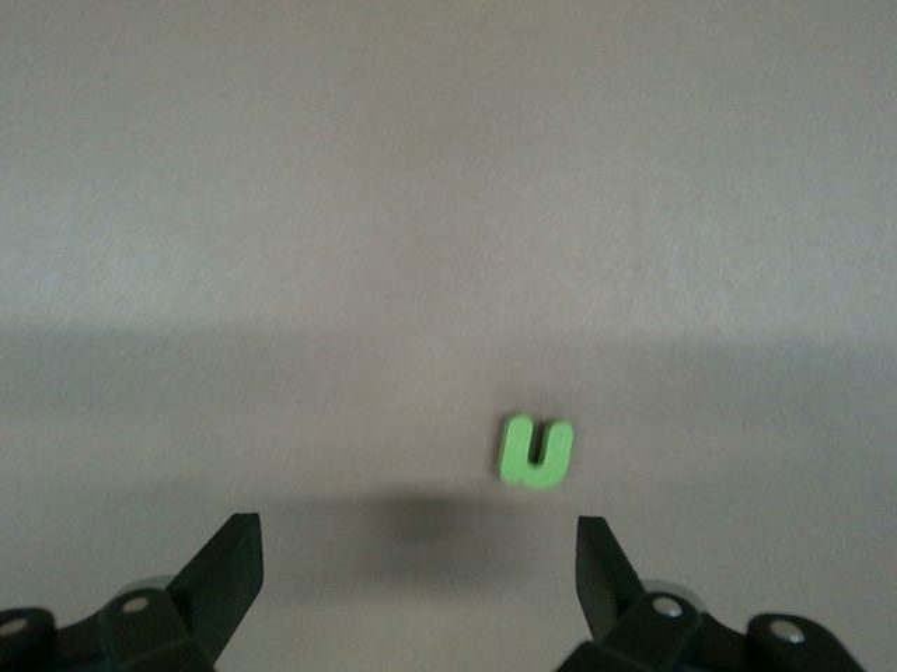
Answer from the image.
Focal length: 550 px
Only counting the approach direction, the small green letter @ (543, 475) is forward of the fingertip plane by 1 inch.
